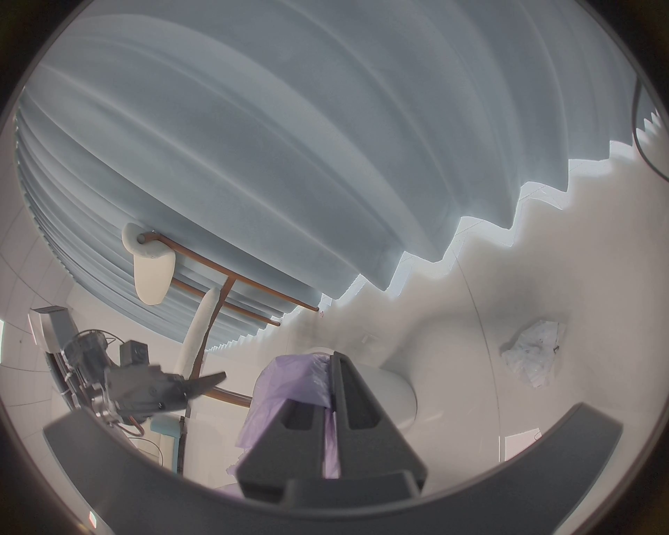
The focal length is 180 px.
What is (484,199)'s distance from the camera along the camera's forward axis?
12.49 inches

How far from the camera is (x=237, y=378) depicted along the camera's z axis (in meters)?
1.046

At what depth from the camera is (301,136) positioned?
27.7 cm

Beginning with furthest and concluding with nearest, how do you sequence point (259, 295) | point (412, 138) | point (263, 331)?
point (263, 331)
point (259, 295)
point (412, 138)

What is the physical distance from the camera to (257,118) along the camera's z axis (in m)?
0.270

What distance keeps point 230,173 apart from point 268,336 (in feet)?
3.211

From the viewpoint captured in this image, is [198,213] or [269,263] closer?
[198,213]

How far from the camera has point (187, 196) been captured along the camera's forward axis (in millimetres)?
360

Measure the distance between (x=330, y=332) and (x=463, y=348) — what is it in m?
0.461

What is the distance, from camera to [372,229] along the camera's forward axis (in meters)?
0.467

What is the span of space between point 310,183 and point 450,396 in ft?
1.781

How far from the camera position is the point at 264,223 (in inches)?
18.58

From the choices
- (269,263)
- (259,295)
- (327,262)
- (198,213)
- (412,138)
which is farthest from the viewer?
(259,295)

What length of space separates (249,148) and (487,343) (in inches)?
24.13

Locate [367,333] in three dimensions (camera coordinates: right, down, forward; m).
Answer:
(0.104, 0.205, 0.545)

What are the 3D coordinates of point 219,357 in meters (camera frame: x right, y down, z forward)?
(-1.124, 0.874, 1.483)

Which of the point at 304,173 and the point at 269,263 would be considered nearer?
the point at 304,173

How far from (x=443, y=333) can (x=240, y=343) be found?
1.432m

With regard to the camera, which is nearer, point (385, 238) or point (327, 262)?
point (385, 238)

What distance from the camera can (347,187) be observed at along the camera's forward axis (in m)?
0.385

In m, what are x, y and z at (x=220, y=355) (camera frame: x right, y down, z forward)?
(-1.275, 0.978, 1.708)

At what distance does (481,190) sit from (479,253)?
163mm

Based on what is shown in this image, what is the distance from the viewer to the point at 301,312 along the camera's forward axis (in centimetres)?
88.4
